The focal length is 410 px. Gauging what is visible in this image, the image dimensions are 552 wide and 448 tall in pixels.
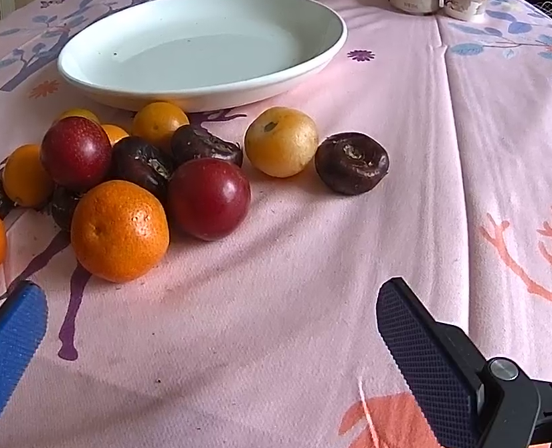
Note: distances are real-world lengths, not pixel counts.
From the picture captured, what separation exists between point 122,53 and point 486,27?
1.317 ft

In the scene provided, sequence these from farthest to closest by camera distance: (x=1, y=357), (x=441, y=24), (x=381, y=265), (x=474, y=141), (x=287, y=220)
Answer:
(x=441, y=24) > (x=474, y=141) > (x=287, y=220) > (x=381, y=265) > (x=1, y=357)

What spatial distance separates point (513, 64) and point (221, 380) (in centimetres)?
36.2

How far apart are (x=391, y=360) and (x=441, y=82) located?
0.800 ft

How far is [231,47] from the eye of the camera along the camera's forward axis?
35.8 centimetres

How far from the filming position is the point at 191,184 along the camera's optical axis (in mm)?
188

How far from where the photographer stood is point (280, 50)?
0.351m

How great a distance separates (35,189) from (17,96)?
188 millimetres

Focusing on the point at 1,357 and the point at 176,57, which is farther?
the point at 176,57

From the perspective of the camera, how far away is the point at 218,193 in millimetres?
188

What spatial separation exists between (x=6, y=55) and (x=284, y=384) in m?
0.512

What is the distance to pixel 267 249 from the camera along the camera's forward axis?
7.97 inches

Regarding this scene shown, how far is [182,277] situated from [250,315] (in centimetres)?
4.0

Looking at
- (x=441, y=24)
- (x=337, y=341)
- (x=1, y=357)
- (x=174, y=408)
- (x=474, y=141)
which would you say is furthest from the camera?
(x=441, y=24)

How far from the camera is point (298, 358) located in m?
0.160

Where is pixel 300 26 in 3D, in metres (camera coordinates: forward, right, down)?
(0.371, 0.028, -0.191)

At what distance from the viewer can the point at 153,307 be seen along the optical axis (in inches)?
7.07

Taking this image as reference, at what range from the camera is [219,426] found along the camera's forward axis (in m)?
0.139

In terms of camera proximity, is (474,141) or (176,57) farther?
(176,57)

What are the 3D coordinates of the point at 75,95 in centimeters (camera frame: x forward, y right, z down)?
(31.9, -17.5, -11.1)

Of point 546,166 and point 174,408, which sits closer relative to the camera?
point 174,408

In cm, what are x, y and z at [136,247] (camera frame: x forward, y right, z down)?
(16.9, -5.9, 1.1)

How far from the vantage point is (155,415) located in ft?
0.465
